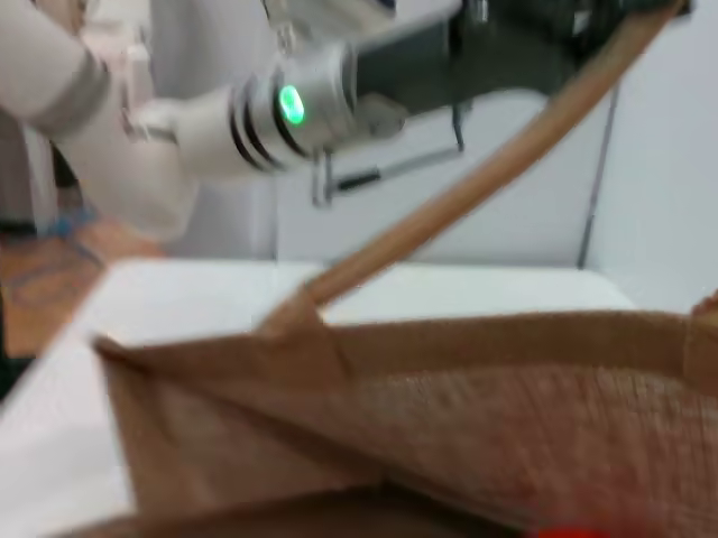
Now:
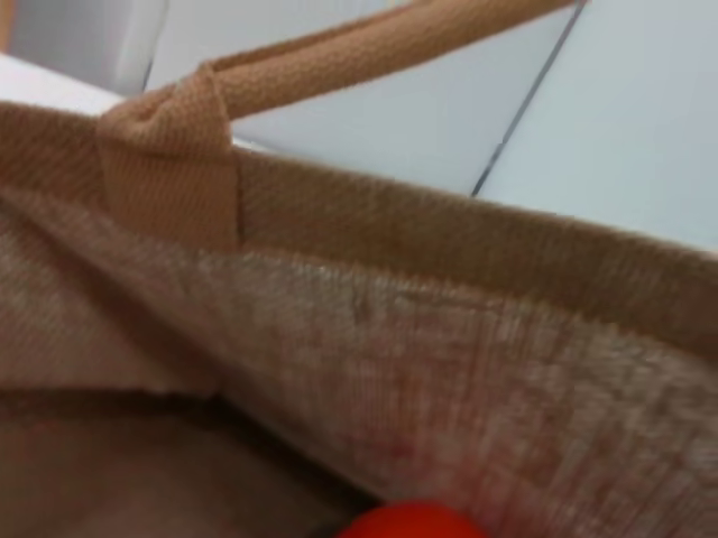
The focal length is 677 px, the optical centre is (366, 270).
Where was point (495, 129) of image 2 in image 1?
[581, 202]
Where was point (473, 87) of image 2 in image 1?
[548, 175]
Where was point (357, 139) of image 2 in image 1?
[462, 250]
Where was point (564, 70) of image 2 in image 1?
[623, 135]
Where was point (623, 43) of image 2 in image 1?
[664, 99]
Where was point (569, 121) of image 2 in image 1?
[643, 177]
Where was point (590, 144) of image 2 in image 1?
[669, 191]
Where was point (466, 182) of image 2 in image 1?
[572, 254]
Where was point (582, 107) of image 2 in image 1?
[650, 161]
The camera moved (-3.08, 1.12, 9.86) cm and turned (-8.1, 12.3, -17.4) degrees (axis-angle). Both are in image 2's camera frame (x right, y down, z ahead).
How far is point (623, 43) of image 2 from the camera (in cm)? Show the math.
Same point in image 1: (664, 99)
Lens distortion: small
With the camera's turn undone = (664, 99) rotated by (8.1, -12.3, 17.4) degrees = (561, 85)
Shift in x = 561 - 623 = -62 px
Pixels from centre = 561 - 366 = 195 px
Depth = (focal length * move right - pixels from centre * move ahead) / shift = (677 * (-3.08) - 195 * 9.86) / (-62) = (-2085.16 - 1922.7) / (-62) = -4007.86 / (-62) = 64.6 cm
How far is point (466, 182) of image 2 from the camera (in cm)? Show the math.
Same point in image 1: (572, 254)
Lens distortion: small
With the camera's turn undone = (572, 254) rotated by (8.1, -12.3, 17.4) degrees = (433, 200)
Shift in x = 433 - 466 = -33 px
Pixels from centre = 433 - 366 = 67 px
Depth = (focal length * move right - pixels from centre * move ahead) / shift = (677 * (-3.08) - 67 * 9.86) / (-33) = (-2085.16 - 660.62) / (-33) = -2745.78 / (-33) = 83.2 cm
